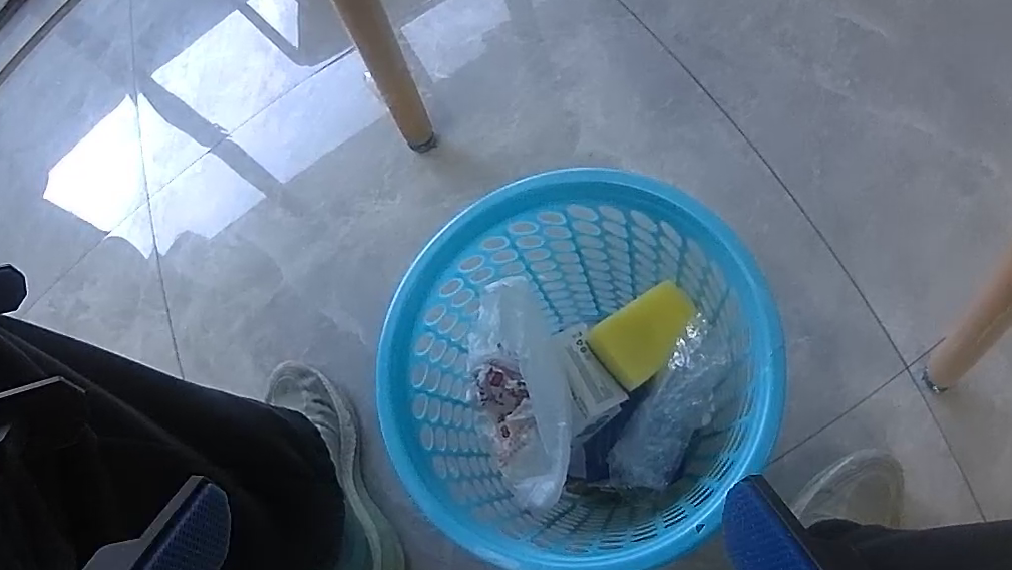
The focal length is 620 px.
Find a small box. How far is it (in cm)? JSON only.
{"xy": [592, 374], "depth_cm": 46.4}
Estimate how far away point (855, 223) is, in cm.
58.2
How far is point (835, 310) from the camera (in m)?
0.566
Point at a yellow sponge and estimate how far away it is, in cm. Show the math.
Pixel: (648, 318)
Endpoints: (626, 304), (667, 361)
Span in the image = √((667 - 626)² + (361 - 304)²) = 70 px
Actual span ≈ 5.5 cm
Distance from the camera = focal length × actual span / span in the image = 620 × 5.5 / 70 = 48.7 cm
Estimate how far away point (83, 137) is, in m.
1.073
